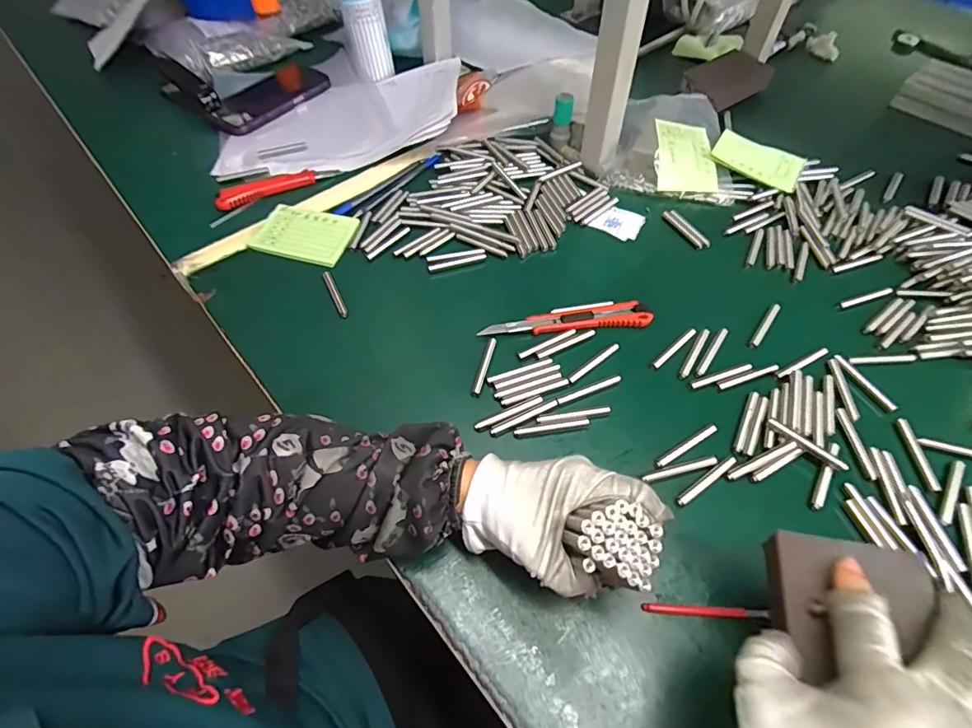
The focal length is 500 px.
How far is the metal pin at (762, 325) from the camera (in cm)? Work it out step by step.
Edges: (777, 303), (751, 348)
Actual size across the line of sight ≈ 4.6 cm
Size in pixels = √((777 - 751)² + (348 - 303)²) = 52 px
Depth = focal length × actual size / size in pixels = 500 × 4.6 / 52 = 44.2 cm
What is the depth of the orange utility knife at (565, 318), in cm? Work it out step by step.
Edges: (487, 326), (653, 315)
Actual size across the line of sight ≈ 14.9 cm
Size in pixels = √((653 - 487)² + (326 - 315)²) = 166 px
Depth = focal length × actual size / size in pixels = 500 × 14.9 / 166 = 44.9 cm
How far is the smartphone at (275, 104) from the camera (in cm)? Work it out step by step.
Edges: (215, 128), (320, 71)
Actual size across the line of sight ≈ 16.6 cm
Size in pixels = √((320 - 215)² + (128 - 71)²) = 119 px
Depth = focal length × actual size / size in pixels = 500 × 16.6 / 119 = 69.7 cm
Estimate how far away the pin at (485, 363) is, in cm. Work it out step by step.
Edges: (494, 337), (474, 396)
Actual size across the line of sight ≈ 5.3 cm
Size in pixels = √((494 - 474)² + (396 - 337)²) = 62 px
Depth = focal length × actual size / size in pixels = 500 × 5.3 / 62 = 42.7 cm
